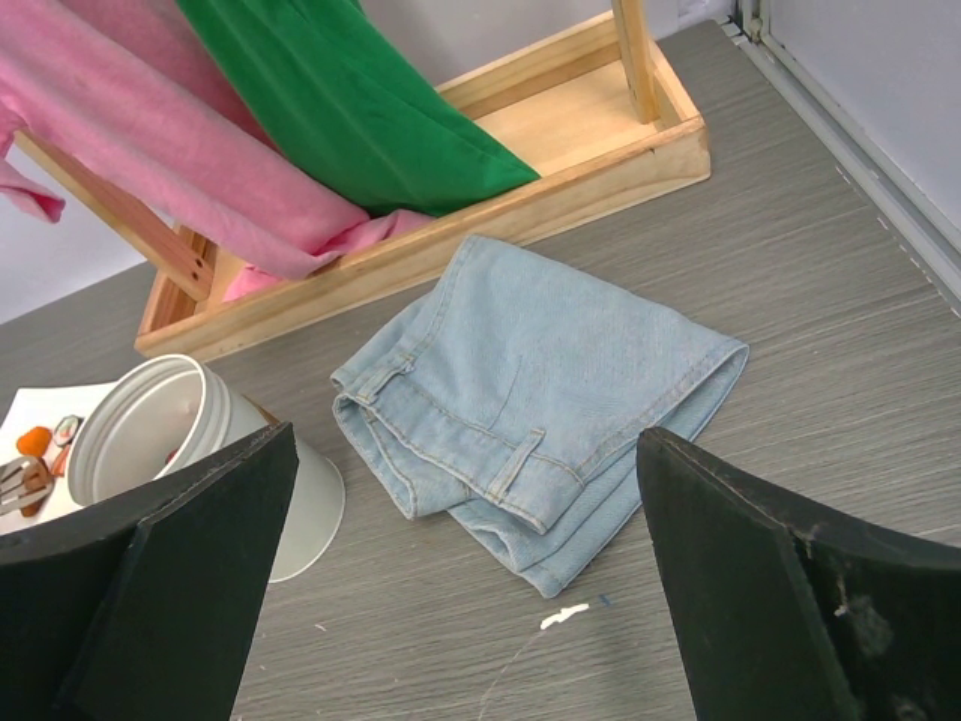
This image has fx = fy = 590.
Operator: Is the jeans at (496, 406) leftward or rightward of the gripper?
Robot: Right.
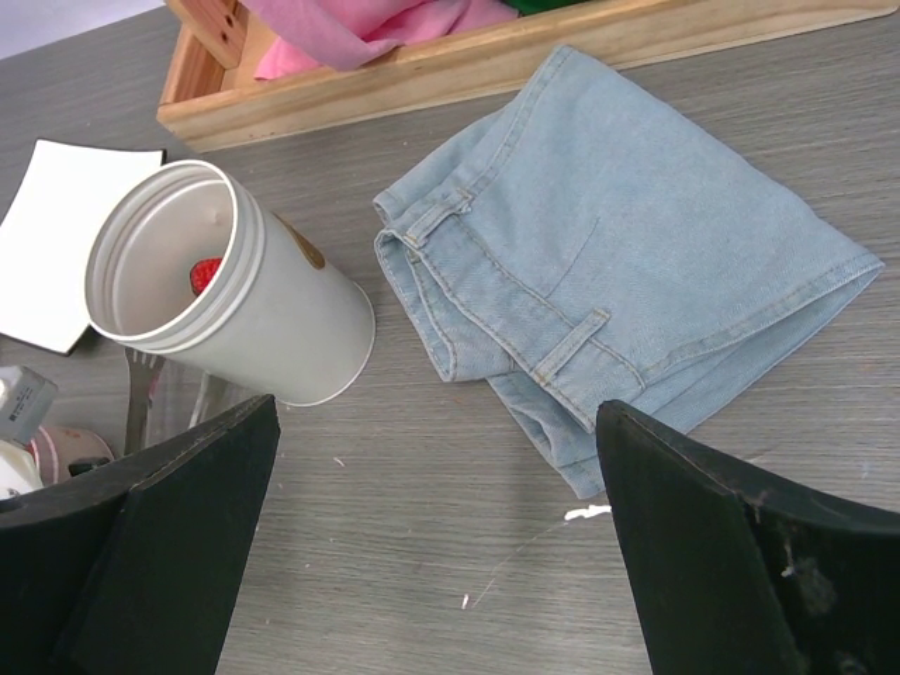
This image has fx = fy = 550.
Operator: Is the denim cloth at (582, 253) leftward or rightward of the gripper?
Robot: Right.
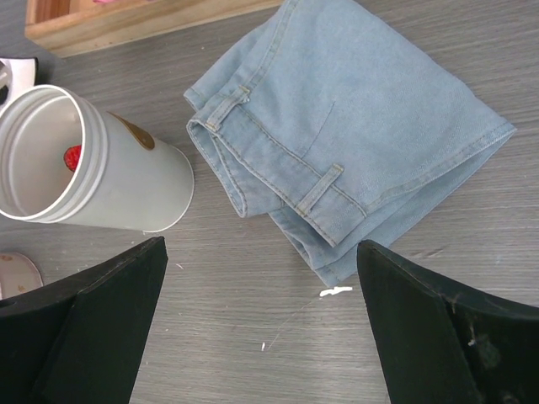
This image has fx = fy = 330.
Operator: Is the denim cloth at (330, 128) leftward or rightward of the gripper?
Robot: Right.
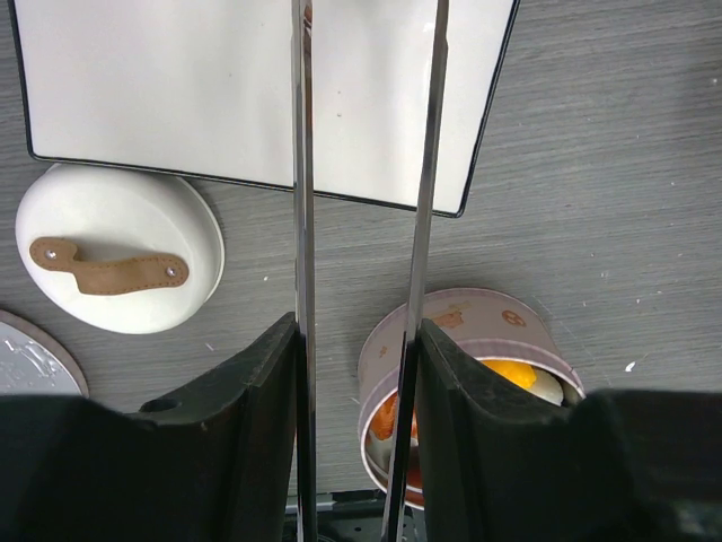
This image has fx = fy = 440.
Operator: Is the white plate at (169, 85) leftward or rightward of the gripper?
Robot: Left.
